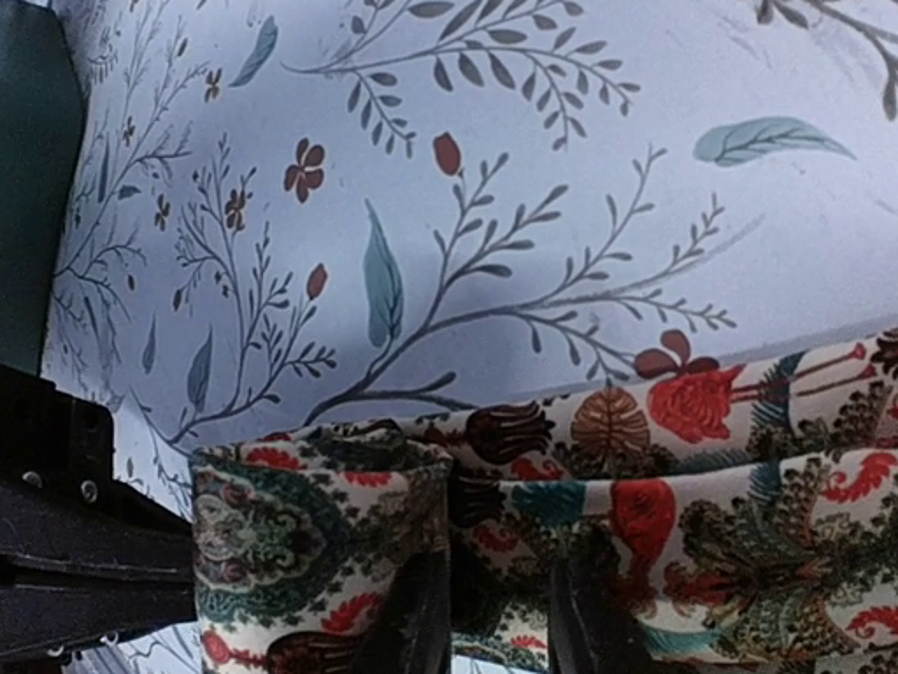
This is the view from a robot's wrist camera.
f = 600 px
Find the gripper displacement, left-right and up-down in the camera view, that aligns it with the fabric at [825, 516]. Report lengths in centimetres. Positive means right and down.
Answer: [4.3, -2.9]
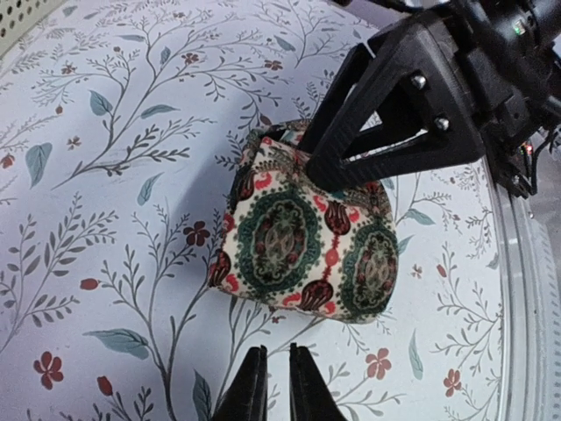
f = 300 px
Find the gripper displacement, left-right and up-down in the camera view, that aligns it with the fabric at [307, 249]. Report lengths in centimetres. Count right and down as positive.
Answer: [1.0, -2.6]
